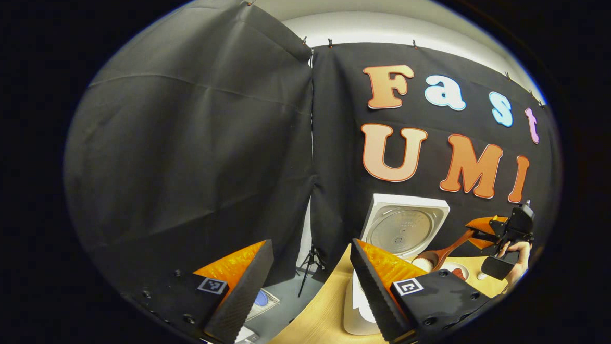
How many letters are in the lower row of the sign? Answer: Three letters
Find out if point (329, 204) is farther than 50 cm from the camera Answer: Yes.
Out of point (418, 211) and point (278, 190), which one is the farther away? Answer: point (278, 190)
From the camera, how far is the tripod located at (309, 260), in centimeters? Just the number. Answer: 121.7
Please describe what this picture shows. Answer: A fisheye view shows two orange and black gripper fingers in front of a wooden table holding a white appliance with its lid raised, while a person's hand holds another gripper at the right and black curtains behind display the words "Fast UMI".
